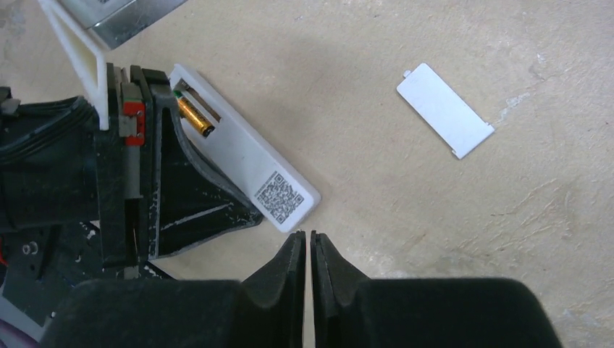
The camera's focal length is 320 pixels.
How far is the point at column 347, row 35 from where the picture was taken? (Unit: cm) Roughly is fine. 21 cm
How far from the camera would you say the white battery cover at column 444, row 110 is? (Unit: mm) 198 mm
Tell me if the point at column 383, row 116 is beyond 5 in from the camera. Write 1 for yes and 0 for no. 1
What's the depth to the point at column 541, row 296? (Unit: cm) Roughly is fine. 19 cm
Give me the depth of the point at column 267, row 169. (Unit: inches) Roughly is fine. 9 in
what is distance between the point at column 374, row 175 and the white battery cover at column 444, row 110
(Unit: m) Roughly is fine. 0.06 m
